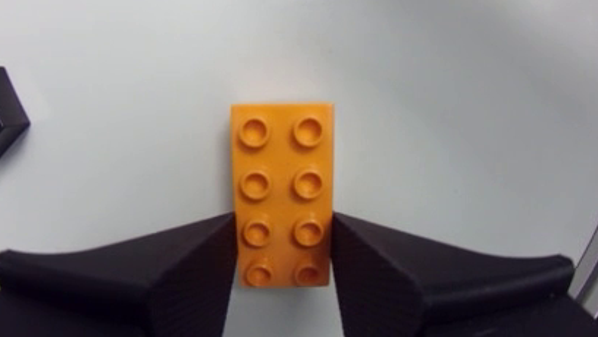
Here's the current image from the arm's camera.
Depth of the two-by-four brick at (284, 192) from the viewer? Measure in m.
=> Around 0.104 m.
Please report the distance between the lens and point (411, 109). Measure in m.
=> It's roughly 0.123 m from the lens.
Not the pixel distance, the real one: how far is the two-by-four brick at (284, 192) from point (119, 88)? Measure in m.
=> 0.072 m or so.
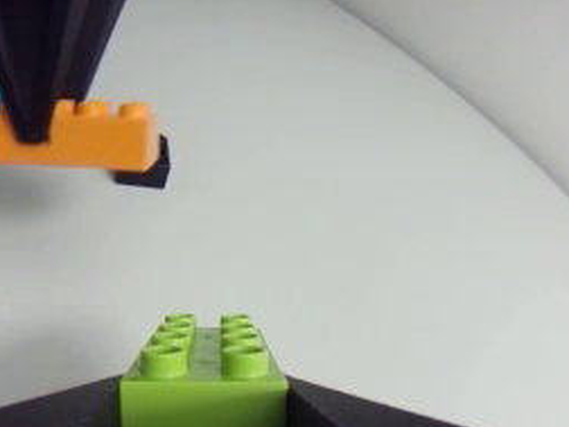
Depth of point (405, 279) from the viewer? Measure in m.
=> Around 0.346 m.
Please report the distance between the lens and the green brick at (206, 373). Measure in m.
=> It's roughly 0.099 m from the lens.
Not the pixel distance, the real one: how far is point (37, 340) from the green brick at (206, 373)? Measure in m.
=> 0.149 m or so.
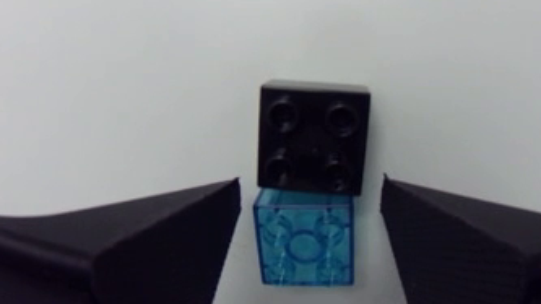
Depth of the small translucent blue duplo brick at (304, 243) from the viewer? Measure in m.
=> Around 0.112 m.
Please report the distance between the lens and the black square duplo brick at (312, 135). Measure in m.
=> It's roughly 0.123 m from the lens.
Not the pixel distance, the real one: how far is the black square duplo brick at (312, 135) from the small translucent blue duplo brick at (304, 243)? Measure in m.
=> 0.036 m or so.
